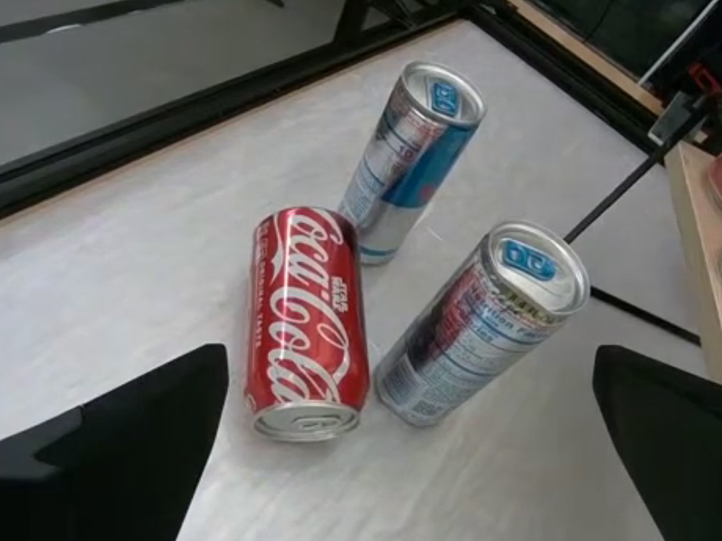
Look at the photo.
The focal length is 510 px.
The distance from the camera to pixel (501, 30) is 65.5 cm.
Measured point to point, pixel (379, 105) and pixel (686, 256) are 30.8 cm apart.
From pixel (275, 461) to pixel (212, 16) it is 201.2 cm.
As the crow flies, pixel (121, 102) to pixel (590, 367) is 155.0 cm.
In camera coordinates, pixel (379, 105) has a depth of 48.6 cm.
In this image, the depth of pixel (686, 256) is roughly 26.5 cm.
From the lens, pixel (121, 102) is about 151.5 cm away.
